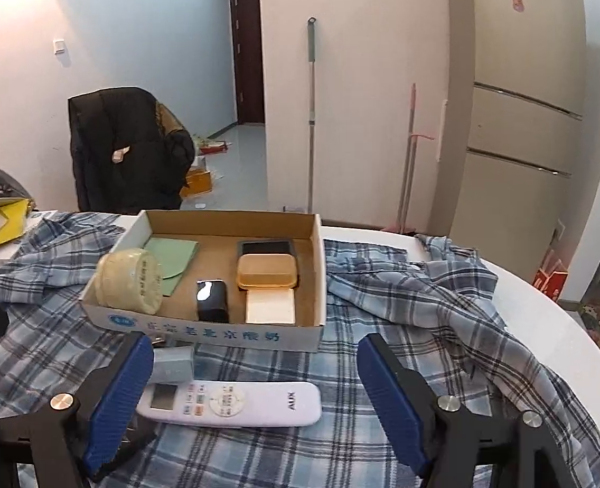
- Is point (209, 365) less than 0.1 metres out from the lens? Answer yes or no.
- No.
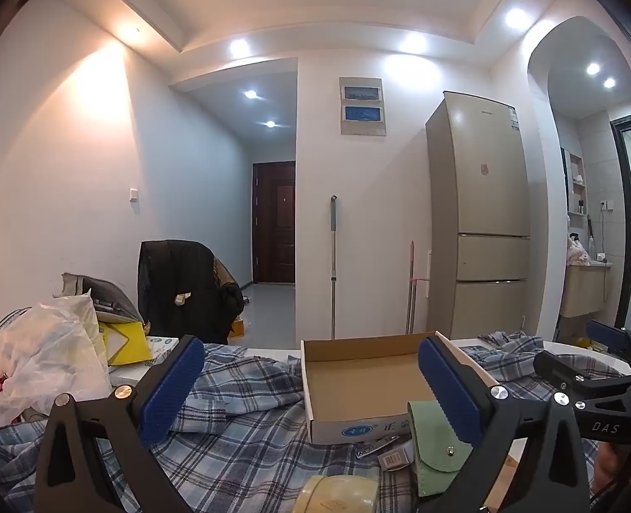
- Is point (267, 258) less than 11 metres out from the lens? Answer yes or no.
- Yes.
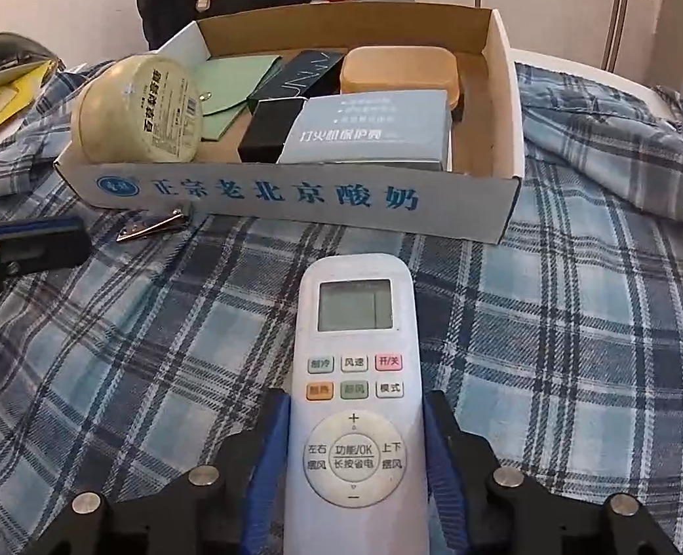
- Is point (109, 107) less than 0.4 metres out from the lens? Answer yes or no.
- Yes.
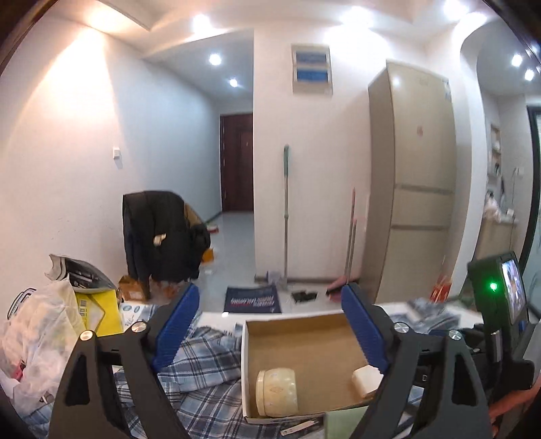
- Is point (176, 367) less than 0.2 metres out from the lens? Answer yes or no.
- No.
